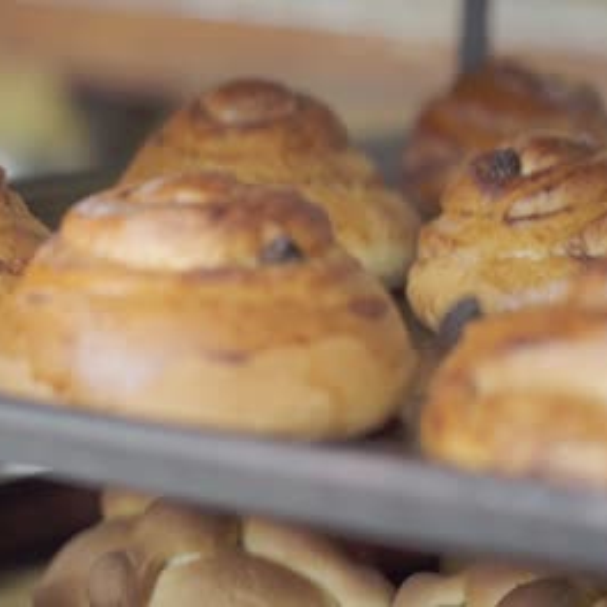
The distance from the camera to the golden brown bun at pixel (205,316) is 84.6 cm.
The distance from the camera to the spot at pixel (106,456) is 81.1 cm.
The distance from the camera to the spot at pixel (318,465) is 77.9 cm.
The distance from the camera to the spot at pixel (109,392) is 84.6 cm.
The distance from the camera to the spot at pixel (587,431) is 78.5 cm.
